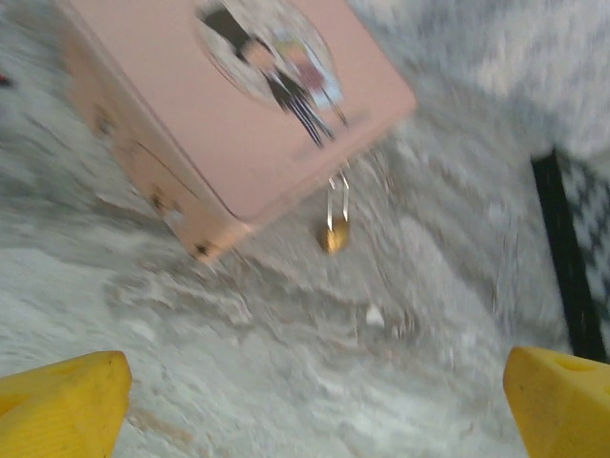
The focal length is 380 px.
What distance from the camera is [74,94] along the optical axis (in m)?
0.260

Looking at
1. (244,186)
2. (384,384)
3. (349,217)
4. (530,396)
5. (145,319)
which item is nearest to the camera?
(530,396)

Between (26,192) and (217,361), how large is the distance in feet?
0.549

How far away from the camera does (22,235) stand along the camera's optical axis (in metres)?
0.228

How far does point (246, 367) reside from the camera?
272 millimetres

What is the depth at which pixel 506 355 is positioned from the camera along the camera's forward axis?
1.417ft

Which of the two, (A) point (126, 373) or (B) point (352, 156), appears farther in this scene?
(B) point (352, 156)

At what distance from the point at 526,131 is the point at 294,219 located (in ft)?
1.869

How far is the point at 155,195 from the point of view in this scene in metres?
0.262

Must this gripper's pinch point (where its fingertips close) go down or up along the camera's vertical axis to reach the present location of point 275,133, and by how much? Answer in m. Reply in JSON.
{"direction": "up", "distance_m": 0.100}

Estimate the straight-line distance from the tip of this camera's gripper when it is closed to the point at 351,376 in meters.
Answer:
0.242

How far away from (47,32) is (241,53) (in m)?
0.156

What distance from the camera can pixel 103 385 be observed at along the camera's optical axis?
83 millimetres

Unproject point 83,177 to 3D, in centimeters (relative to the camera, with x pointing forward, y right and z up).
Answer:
(25.8, -15.8, 3.6)

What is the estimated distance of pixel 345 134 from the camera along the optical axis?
11.34 inches

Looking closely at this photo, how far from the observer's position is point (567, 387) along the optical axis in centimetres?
7.1

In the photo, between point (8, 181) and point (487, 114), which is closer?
point (8, 181)

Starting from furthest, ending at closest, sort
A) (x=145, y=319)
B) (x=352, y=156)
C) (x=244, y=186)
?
(x=352, y=156), (x=145, y=319), (x=244, y=186)

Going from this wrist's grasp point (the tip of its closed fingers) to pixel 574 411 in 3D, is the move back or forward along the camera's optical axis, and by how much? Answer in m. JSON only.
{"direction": "back", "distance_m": 0.023}

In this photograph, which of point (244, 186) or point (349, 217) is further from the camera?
point (349, 217)

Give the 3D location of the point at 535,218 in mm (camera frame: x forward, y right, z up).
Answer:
(586, 356, 17)

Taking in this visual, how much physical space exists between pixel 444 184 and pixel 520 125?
12.60 inches

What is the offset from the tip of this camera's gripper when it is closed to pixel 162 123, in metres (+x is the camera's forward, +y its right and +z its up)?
(0.116, -0.084, 0.095)

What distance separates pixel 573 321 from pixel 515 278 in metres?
0.114

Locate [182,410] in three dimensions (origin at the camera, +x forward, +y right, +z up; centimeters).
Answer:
(24.1, -8.3, -11.7)

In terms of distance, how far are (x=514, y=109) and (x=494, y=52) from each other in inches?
6.03

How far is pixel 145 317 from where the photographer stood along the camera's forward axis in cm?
24.9
